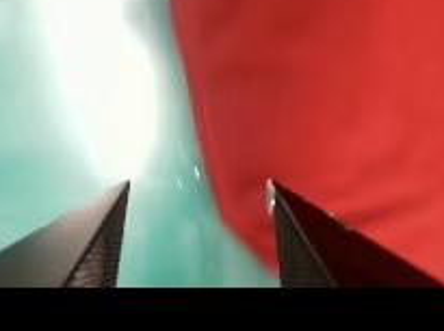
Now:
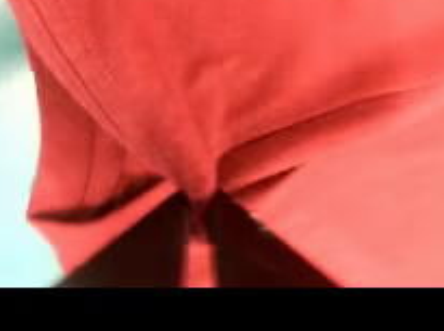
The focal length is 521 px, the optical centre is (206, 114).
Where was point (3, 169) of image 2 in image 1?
[121, 34]
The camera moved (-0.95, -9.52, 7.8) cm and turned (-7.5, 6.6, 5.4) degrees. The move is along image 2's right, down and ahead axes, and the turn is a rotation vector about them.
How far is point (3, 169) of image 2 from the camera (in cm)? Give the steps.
Match in image 1: (121, 34)
Lens distortion: small
Without the rotation = (121, 34) rotated by (7.5, -6.6, -5.4) degrees = (44, -29)
Shift in y = -29 - 169 = -198 px
Pixels from centre = -29 - 114 = -143 px
Depth = (focal length × move down - pixels from centre × move ahead) / shift = (521 × (-9.52) - (-143) × 7.8) / (-198) = (-4959.92 - (-1115.4)) / (-198) = -3844.52 / (-198) = 19.4 cm
